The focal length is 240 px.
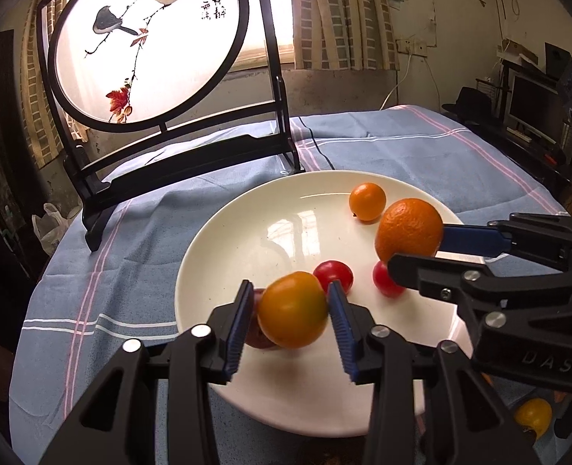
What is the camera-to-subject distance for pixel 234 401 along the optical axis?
0.334ft

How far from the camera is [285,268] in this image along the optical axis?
8.16 inches

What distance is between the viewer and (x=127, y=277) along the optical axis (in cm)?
21.7

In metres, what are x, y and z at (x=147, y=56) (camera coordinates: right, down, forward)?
(-0.183, -0.228, 0.202)

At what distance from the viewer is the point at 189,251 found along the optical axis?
19.6 cm

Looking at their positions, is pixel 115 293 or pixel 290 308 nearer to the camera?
pixel 290 308

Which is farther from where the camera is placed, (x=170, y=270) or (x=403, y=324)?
(x=170, y=270)

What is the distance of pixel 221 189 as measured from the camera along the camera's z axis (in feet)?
1.113

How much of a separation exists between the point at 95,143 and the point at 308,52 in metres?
1.063

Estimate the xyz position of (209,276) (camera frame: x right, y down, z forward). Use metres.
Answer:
(-0.067, 0.038, 0.196)

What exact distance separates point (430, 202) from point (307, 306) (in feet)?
0.604

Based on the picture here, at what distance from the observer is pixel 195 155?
31.5 centimetres

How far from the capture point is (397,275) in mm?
110

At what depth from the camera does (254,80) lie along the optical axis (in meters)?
0.826

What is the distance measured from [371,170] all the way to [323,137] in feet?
0.498

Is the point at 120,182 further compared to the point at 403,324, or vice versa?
the point at 120,182

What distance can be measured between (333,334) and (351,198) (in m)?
0.135
